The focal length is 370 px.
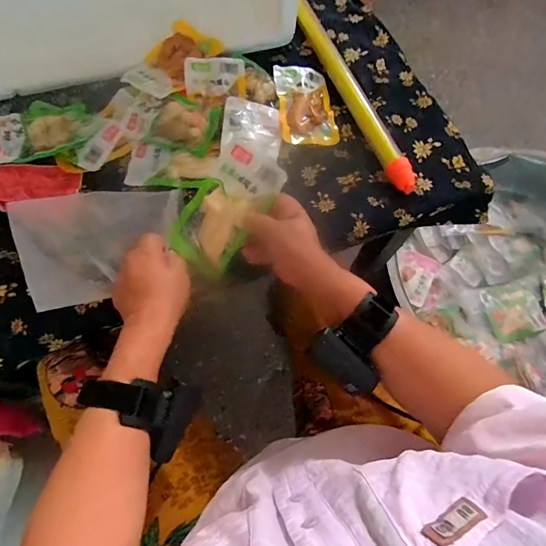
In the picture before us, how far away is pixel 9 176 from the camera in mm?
451

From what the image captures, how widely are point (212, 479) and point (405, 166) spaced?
43.9 centimetres

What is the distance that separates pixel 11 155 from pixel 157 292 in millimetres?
290

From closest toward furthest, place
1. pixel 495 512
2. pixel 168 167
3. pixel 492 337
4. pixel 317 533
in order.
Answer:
pixel 495 512
pixel 317 533
pixel 168 167
pixel 492 337

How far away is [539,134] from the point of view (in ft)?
3.924

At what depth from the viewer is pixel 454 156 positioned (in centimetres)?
50.9

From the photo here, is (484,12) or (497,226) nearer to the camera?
(497,226)

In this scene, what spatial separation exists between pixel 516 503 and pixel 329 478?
131 millimetres

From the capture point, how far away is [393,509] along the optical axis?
0.709 ft

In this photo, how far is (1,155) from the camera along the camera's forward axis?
44.8cm

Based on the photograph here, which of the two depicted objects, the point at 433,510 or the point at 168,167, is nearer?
the point at 433,510

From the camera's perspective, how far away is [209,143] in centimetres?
47.5

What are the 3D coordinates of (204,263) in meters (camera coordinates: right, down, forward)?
(-0.075, -0.010, 0.409)

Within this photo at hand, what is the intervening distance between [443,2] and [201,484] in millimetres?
1894

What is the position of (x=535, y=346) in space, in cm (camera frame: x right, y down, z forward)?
(58.3, 16.4, 82.0)

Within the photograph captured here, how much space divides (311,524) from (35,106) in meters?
0.585

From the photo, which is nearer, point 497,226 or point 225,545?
point 225,545

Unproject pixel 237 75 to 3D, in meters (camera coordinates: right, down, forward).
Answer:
(-0.050, -0.277, 0.515)

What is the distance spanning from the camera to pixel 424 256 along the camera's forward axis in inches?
35.63

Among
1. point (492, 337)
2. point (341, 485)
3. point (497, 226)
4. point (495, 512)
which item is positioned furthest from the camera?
point (497, 226)

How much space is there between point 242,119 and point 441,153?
0.913ft

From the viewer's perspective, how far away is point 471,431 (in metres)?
0.271

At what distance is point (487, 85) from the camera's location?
1.205m
